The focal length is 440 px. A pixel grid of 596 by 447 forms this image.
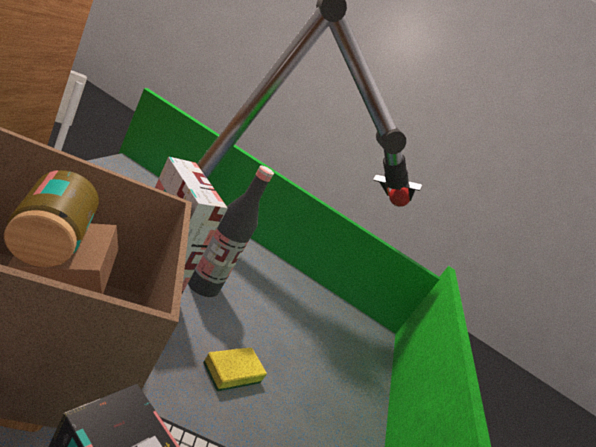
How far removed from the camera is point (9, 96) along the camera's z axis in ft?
3.692

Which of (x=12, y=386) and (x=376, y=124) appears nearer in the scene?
(x=12, y=386)

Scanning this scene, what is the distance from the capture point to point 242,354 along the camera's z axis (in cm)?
79.6

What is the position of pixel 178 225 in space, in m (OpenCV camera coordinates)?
(-0.199, 0.003, 0.726)

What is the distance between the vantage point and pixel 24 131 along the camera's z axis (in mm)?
1243

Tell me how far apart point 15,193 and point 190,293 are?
14.45 inches

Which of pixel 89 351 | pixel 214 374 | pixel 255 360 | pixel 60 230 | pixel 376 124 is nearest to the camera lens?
pixel 89 351

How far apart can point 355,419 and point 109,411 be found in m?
0.569

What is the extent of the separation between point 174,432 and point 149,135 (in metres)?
0.863

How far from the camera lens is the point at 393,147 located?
3.381 ft

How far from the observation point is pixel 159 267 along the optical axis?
0.745 metres

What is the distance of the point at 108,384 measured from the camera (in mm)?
532

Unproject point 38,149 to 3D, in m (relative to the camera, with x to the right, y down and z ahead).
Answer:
(-0.394, -0.112, 0.661)

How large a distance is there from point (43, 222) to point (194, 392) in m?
0.358

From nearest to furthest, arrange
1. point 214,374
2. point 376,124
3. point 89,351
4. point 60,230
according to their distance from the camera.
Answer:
point 89,351 → point 60,230 → point 214,374 → point 376,124

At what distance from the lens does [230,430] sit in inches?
26.88

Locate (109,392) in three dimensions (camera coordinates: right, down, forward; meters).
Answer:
(-0.233, 0.210, 0.539)

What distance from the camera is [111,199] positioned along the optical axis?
0.720 m

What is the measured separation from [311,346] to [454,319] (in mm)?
310

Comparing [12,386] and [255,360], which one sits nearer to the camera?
[12,386]

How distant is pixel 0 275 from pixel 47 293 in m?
0.046

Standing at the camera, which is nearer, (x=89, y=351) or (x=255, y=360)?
(x=89, y=351)

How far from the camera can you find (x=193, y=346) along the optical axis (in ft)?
2.589
